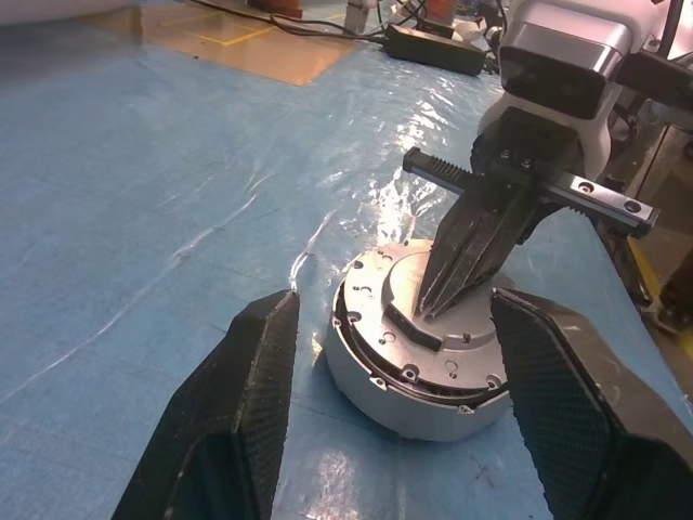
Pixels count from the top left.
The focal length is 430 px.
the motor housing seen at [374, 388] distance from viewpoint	6.8 in.
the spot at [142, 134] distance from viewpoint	14.4 in.
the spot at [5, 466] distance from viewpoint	5.8 in.
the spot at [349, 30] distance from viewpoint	34.6 in.
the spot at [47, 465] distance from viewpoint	5.9 in.
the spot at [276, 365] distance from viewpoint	3.2 in.
